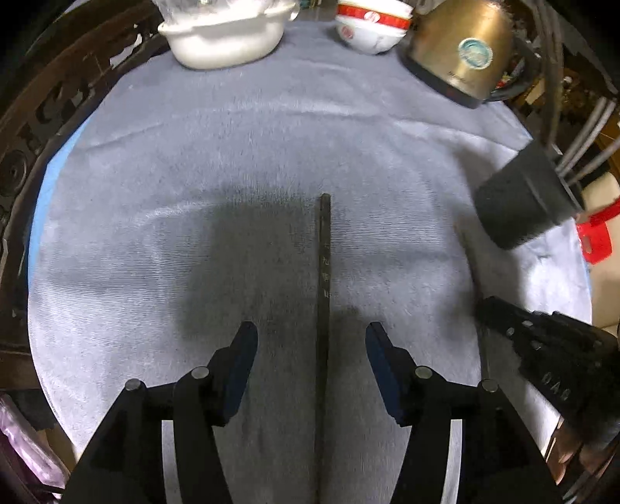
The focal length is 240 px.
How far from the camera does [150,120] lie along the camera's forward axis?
0.179m

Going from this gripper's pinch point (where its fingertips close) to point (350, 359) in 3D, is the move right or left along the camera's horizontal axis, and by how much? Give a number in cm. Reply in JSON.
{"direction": "right", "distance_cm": 2.6}

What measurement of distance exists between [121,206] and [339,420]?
0.234 metres

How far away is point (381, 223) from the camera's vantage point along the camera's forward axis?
0.169 m

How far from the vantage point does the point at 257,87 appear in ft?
0.672

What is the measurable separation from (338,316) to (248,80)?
0.270 meters

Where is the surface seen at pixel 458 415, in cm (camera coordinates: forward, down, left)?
(6.0, 5.3, -5.4)

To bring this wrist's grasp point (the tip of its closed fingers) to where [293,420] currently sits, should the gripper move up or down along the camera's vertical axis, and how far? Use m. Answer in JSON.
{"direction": "down", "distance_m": 0.062}

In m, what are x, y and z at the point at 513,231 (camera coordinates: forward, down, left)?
(0.153, -0.031, -0.183)

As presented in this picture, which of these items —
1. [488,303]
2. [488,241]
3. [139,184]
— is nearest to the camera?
[488,303]

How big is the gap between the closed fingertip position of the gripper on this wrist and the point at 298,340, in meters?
0.016

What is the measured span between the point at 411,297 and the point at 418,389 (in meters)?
0.095

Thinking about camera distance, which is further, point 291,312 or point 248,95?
point 248,95

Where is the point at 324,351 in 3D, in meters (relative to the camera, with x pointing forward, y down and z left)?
(0.141, 0.053, -0.009)

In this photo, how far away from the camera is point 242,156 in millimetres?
174

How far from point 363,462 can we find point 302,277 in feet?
0.459

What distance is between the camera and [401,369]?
0.080 metres

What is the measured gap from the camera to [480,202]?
0.176m

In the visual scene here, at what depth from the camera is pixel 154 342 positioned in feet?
0.420

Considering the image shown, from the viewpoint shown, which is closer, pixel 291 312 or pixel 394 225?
pixel 291 312

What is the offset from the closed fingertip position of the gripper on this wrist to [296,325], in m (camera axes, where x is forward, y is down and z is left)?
(0.013, 0.001, 0.008)

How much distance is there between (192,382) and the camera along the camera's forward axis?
69mm

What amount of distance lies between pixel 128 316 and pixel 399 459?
8.72 inches

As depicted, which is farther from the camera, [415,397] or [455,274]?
[455,274]

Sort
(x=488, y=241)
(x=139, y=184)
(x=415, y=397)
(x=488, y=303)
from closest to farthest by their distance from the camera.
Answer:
(x=415, y=397) < (x=488, y=303) < (x=139, y=184) < (x=488, y=241)

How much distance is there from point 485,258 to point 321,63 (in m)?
0.309

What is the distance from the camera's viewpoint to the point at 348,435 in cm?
12.7
